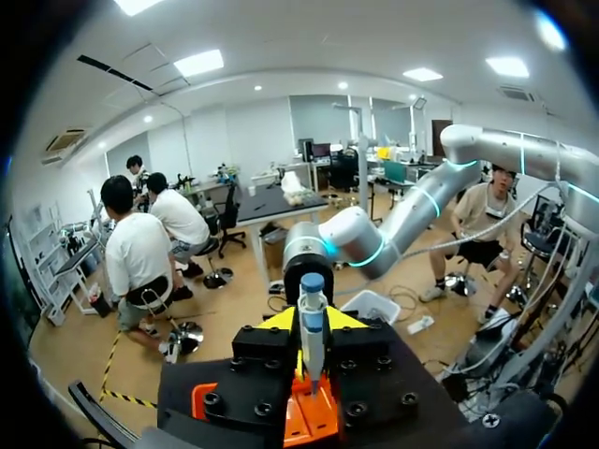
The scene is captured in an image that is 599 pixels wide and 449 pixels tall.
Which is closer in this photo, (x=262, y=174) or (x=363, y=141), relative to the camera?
(x=363, y=141)

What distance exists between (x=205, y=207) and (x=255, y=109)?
264.3cm

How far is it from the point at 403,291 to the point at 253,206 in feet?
4.985

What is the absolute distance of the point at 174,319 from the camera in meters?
1.441

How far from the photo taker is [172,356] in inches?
39.41

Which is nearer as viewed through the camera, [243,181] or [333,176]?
[333,176]

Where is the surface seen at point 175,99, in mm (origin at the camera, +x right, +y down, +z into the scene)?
(-2311, -2331, 2262)

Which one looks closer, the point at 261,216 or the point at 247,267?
the point at 261,216

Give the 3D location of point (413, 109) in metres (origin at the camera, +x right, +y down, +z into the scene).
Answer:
(3.442, -4.087, 4.946)

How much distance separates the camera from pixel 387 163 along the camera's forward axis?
7.218ft

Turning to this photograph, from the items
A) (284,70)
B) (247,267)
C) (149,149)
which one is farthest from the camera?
(149,149)

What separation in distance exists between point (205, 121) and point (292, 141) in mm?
2230

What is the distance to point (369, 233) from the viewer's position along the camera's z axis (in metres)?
0.393

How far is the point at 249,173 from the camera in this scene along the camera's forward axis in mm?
4500

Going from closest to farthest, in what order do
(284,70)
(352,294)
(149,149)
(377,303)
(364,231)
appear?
(364,231), (377,303), (352,294), (284,70), (149,149)

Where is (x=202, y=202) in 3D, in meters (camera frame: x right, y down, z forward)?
(-1.948, -0.574, 3.255)

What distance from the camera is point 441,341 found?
101.9 centimetres

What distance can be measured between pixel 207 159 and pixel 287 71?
2722 mm

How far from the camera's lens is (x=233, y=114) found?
12.475 ft

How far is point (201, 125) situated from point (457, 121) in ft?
23.471

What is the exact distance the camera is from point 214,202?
3096mm

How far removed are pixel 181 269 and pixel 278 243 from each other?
135.5cm

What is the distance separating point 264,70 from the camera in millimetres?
2337
